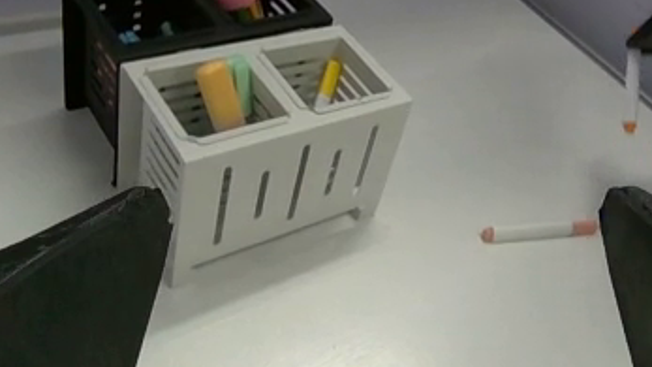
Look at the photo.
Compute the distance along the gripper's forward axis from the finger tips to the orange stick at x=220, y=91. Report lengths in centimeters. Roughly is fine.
Around 26 centimeters to go.
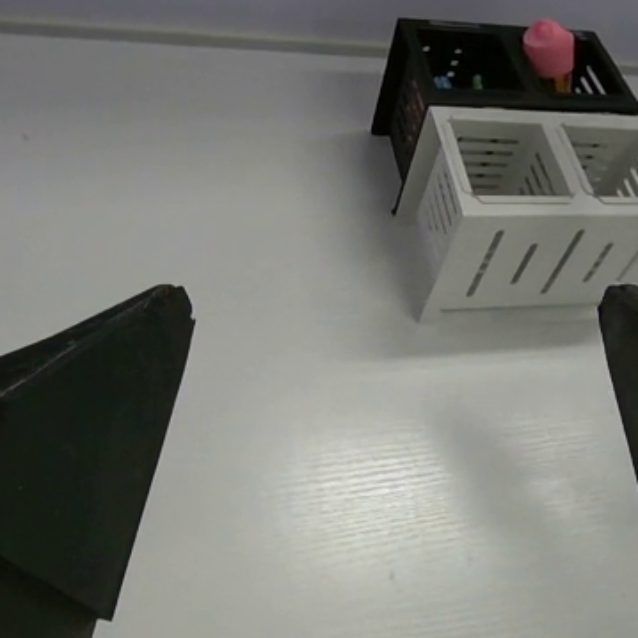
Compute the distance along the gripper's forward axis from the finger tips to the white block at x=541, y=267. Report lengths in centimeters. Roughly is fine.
Around 21 centimeters to go.
